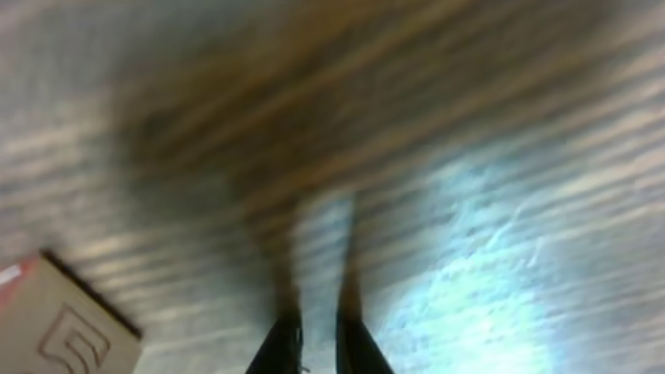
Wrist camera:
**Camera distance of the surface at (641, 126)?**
2.6 in

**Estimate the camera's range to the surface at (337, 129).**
2.7 in

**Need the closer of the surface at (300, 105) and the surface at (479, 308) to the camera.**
The surface at (300, 105)

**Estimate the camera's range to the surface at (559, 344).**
3.7 in

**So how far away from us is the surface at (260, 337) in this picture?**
3.8 in

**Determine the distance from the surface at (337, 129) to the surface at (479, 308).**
1.8 in

